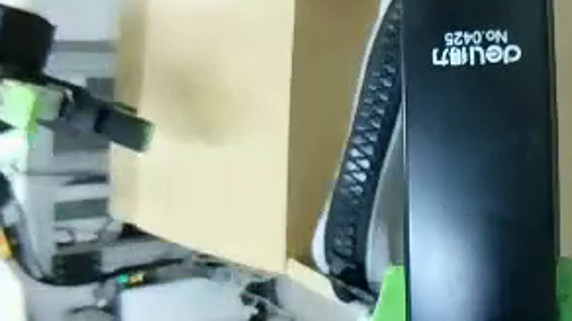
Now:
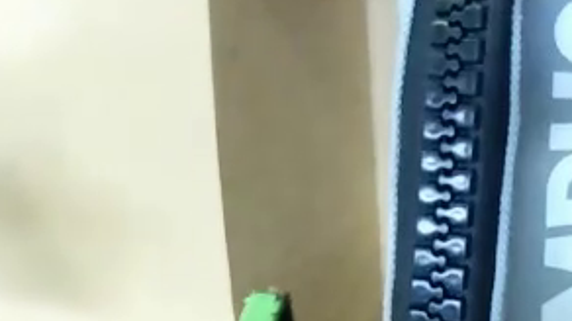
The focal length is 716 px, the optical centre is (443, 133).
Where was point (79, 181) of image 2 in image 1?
[222, 79]
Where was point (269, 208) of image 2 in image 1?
[314, 105]
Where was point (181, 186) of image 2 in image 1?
[272, 88]
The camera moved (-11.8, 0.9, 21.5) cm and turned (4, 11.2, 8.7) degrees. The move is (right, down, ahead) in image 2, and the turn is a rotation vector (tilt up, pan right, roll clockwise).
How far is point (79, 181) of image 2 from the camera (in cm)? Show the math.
Match in image 1: (222, 79)
Lens distortion: too large to triangulate
Depth ≈ 24.3 cm
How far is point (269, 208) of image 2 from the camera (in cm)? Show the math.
Match in image 1: (314, 105)
Lens distortion: small
Corrected for the turn = (314, 105) rotated by (-4, -11.2, -8.7) degrees = (163, 187)
Parallax in x = 163 - 269 = -106 px
Pixels from centre = 163 - 443 = -280 px
Depth = (focal length · move right - pixels from centre · move ahead) / parallax = (716 · (-11.8) - (-280) · 21.5) / (-106) = (-8448.8 - (-6020)) / (-106) = -2428.8 / (-106) = 22.9 cm
